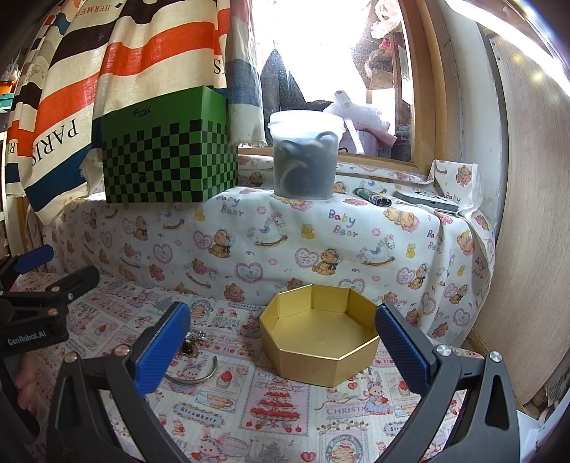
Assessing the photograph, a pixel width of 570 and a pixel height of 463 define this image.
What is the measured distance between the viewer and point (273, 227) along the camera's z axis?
25.0 centimetres

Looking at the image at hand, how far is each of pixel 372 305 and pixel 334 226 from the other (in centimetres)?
9.7

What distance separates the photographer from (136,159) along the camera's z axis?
210 mm

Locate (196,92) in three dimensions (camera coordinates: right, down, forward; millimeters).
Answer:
(-92, -156, 178)

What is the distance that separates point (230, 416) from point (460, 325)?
358 millimetres

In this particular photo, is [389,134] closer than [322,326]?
No

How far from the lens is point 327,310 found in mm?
271

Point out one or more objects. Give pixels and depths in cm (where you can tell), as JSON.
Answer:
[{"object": "bangle", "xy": [194, 374]}, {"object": "empty gold octagonal box", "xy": [321, 342], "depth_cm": 21.8}]

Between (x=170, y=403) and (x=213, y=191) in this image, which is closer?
(x=170, y=403)

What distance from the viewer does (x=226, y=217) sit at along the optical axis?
252 mm

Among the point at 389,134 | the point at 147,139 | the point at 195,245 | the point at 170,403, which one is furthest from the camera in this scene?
the point at 389,134

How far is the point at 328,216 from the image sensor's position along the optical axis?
0.764 feet

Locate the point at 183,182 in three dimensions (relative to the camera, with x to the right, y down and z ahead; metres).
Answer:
(-0.111, -0.065, 0.218)

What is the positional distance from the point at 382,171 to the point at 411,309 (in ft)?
0.723

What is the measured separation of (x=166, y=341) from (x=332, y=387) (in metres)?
0.156

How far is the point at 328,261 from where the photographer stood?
258mm

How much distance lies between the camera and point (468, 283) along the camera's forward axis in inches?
9.52

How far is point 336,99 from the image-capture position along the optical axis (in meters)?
0.374
